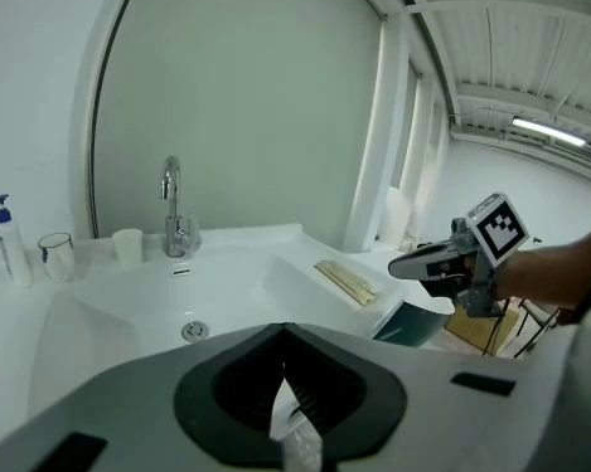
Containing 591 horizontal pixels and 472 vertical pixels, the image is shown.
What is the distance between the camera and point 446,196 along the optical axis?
3392mm

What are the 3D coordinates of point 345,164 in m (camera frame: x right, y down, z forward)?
(0.357, -0.498, 1.262)

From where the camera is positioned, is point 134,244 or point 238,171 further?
point 238,171

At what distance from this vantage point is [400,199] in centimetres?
217.2

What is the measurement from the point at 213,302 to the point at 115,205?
455 millimetres

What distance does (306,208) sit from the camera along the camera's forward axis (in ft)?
3.709

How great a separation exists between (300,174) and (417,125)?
6.462ft

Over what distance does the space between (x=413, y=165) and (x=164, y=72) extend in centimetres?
246.0

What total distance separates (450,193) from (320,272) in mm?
4290

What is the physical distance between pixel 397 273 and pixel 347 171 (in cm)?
117.0

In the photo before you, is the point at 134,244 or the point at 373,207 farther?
the point at 373,207

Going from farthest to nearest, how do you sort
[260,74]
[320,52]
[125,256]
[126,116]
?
[320,52]
[260,74]
[126,116]
[125,256]

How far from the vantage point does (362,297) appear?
0.469m

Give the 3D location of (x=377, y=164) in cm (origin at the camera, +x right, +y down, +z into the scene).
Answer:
(63.5, -54.4, 135.7)

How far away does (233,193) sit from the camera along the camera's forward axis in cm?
76.3

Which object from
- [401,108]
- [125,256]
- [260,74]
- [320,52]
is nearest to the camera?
[125,256]

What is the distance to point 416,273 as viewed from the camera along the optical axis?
0.825 feet

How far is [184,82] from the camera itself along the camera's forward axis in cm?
46.8

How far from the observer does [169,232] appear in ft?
1.410

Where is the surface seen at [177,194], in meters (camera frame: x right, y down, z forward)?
(-0.288, -0.100, 0.406)

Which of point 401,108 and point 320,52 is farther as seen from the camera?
point 401,108

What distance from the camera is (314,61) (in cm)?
77.7

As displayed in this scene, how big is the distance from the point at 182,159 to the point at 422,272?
73.6 centimetres
